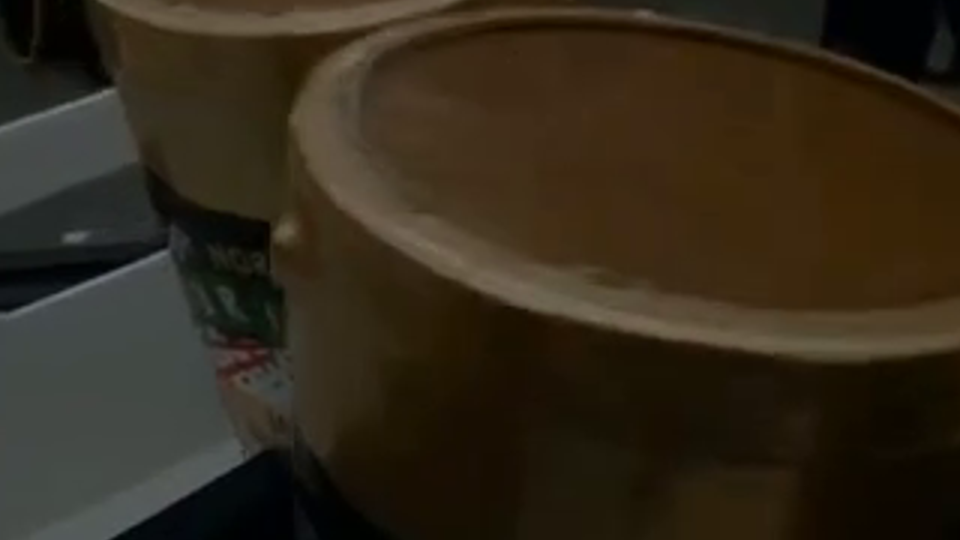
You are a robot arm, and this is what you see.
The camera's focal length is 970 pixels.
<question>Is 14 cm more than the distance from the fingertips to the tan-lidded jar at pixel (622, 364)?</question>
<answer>yes</answer>
